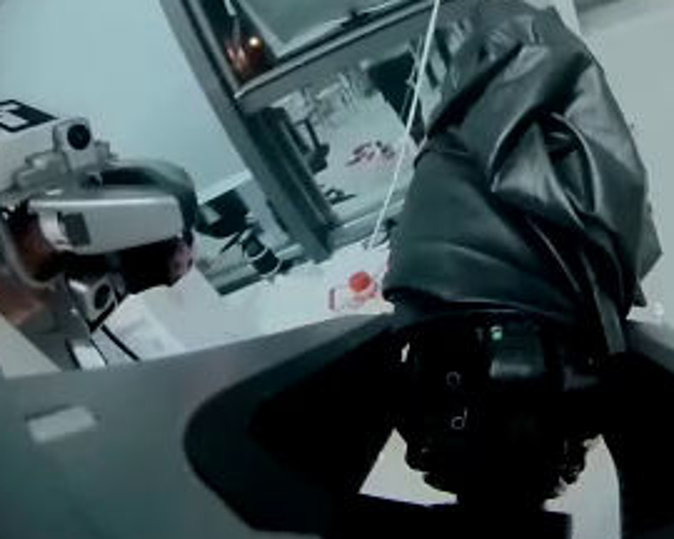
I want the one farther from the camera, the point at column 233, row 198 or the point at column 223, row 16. I'd go with the point at column 233, row 198.
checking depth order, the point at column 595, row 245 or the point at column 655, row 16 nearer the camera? Pretty sure it's the point at column 595, row 245.
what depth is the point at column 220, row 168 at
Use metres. About 1.50 m from the camera.
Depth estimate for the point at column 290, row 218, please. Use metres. Roughly 1.50 m.
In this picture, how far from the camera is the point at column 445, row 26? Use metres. Its depth is about 0.98 m.
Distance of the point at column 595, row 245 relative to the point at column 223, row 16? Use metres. That's roughly 1.54 m.
